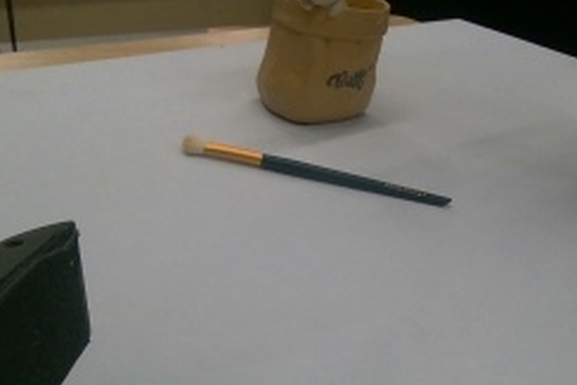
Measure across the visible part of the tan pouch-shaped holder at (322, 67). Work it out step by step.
Physical span: about 7.4 cm
Opposite edges: (271, 27), (379, 53)
Span in pixels = sqrt((379 - 271)^2 + (53 - 27)^2) = 111 px
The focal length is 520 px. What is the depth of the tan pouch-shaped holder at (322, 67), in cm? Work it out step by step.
Depth = focal length * physical span / span in pixels = 520 * 7.4 / 111 = 34.7 cm
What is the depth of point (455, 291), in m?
0.231
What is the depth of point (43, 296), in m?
0.077
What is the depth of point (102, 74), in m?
0.382
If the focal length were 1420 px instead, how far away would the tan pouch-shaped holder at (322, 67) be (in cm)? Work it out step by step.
Depth = focal length * physical span / span in pixels = 1420 * 7.4 / 111 = 94.7 cm
